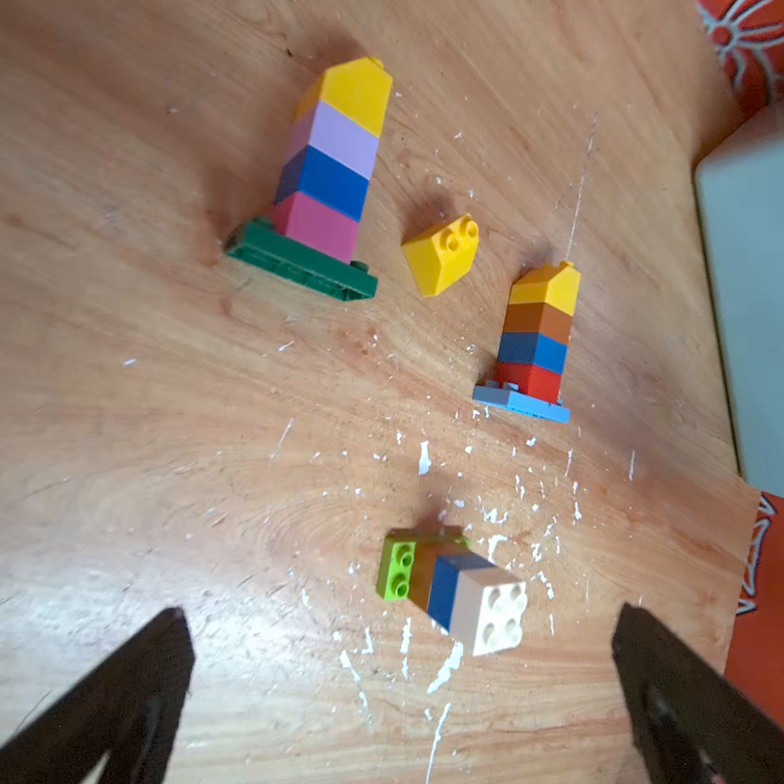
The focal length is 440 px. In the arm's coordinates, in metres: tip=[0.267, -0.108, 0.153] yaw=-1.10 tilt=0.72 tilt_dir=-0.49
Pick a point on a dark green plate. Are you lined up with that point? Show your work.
Dark green plate: at (298, 266)
Where the gripper would land, going straight down: (226, 474)
Error right in the picture ≈ 0.024 m
Error up in the picture ≈ 0.087 m
Picture right, in the arm's axes = (cos(yaw), sin(yaw)) = (cos(-1.10), sin(-1.10)) = (0.454, -0.891)
Picture up, in the arm's axes = (-sin(yaw), cos(yaw)) = (0.891, 0.454)
Move = error right * picture right + error up * picture up = 0.024 * (0.454, -0.891) + 0.087 * (0.891, 0.454) = (0.088, 0.018) m
Target = tip + move = (0.267, -0.108) + (0.088, 0.018) = (0.355, -0.090) m
Distance to move = sqrt(0.088^2 + 0.018^2) = 0.090 m
Lined up (within 0.02 m)? 0.090 >= 0.02, so no
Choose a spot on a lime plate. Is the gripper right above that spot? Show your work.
Lime plate: at (398, 571)
Where the gripper would land, going straight down: (226, 474)
Error right in the picture ≈ 0.091 m
Error up in the picture ≈ -0.068 m
Picture right, in the arm's axes = (cos(yaw), sin(yaw)) = (cos(-1.10), sin(-1.10)) = (0.454, -0.891)
Picture up, in the arm's axes = (-sin(yaw), cos(yaw)) = (0.891, 0.454)
Move = error right * picture right + error up * picture up = 0.091 * (0.454, -0.891) + (-0.068) * (0.891, 0.454) = (-0.019, -0.112) m
Target = tip + move = (0.267, -0.108) + (-0.019, -0.112) = (0.248, -0.220) m
Distance to move = sqrt((-0.019)^2 + (-0.112)^2) = 0.114 m
Lined up (within 0.02 m)? 0.114 >= 0.02, so no
